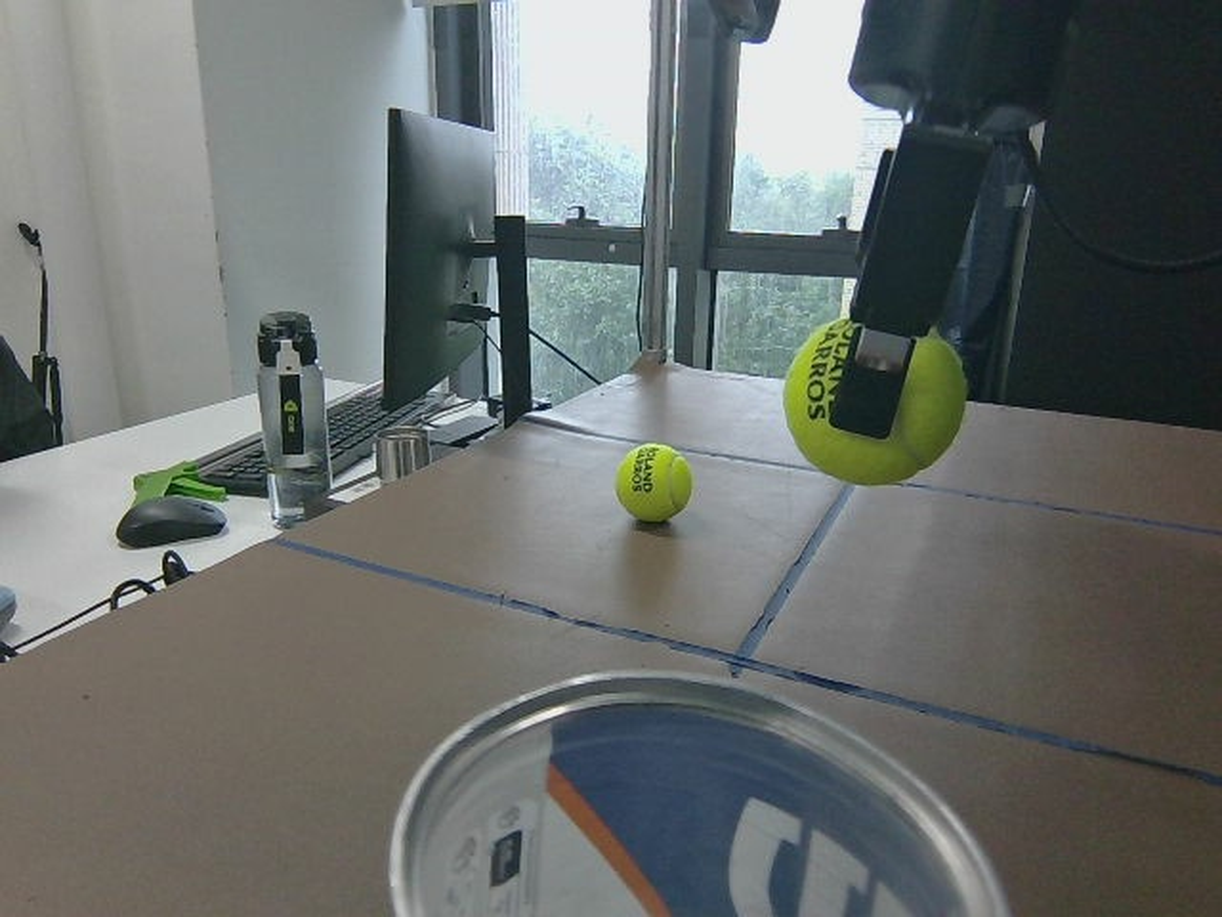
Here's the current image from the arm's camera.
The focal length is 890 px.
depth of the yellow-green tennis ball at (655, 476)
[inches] about 30.3 in
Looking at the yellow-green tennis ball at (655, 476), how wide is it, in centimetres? about 6.8 cm
